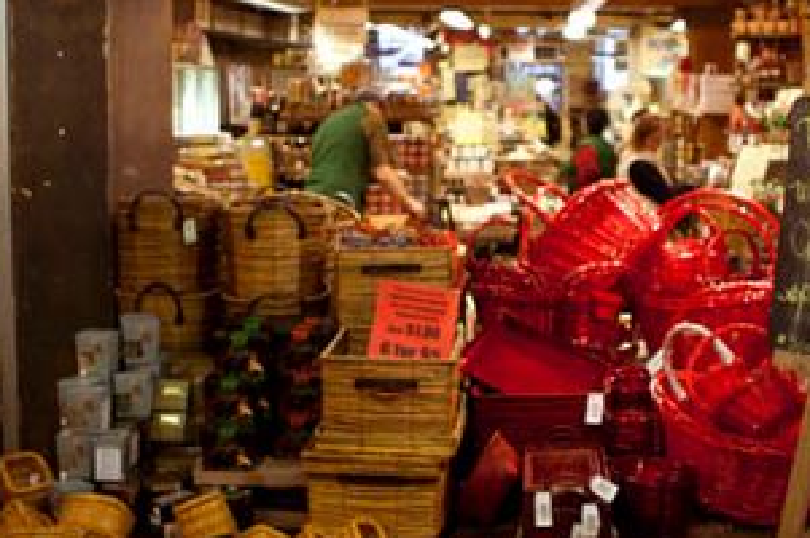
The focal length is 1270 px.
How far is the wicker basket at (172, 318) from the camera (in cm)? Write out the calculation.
Edges: (121, 315), (214, 315)
True span: about 37.2 cm
Apparent span = 214 - 121 = 93 px
Depth = focal length * true span / apparent span = 1270 * 37.2 / 93 = 508.0 cm
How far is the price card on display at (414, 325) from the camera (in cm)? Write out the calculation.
Edges: (370, 327), (462, 326)
True span: about 30.5 cm
Apparent span = sqrt((462 - 370)^2 + (327 - 326)^2) = 92 px
Depth = focal length * true span / apparent span = 1270 * 30.5 / 92 = 421.0 cm
